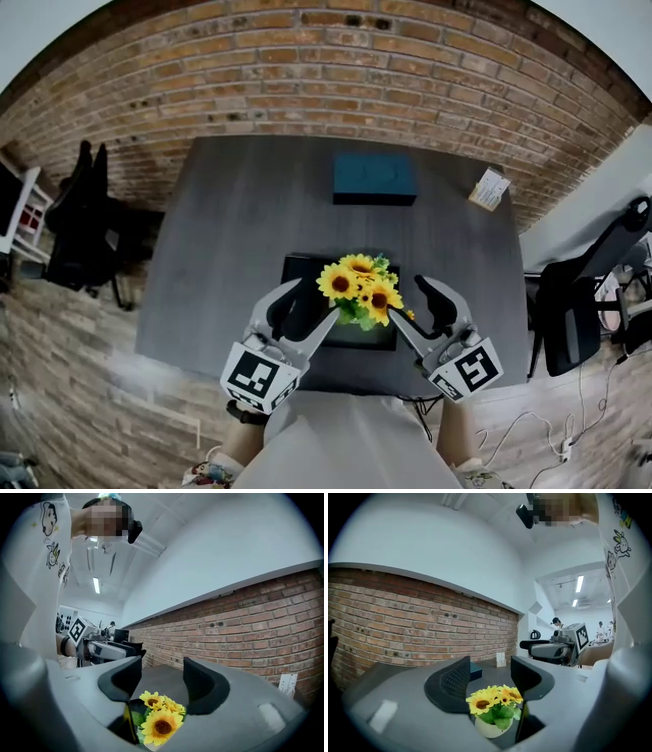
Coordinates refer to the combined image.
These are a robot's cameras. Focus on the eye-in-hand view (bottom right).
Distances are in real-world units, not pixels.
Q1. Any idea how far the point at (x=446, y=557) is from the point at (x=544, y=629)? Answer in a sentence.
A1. The distance of the point at (x=446, y=557) from the point at (x=544, y=629) is about 345.5 centimetres.

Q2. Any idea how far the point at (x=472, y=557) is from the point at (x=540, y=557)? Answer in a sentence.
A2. The distance of the point at (x=472, y=557) from the point at (x=540, y=557) is about 154.4 centimetres.

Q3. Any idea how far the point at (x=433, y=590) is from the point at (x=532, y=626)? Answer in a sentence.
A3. The distance of the point at (x=433, y=590) from the point at (x=532, y=626) is about 149.2 centimetres.

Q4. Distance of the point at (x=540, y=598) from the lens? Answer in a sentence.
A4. The range from the camera to the point at (x=540, y=598) is 131.0 centimetres.

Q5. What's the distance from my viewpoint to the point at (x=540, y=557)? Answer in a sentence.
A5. Relative to the camera, the point at (x=540, y=557) sits at a depth of 116.6 centimetres.

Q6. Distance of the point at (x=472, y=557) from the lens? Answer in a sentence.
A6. In this image, the depth of the point at (x=472, y=557) is roughly 61.7 centimetres.

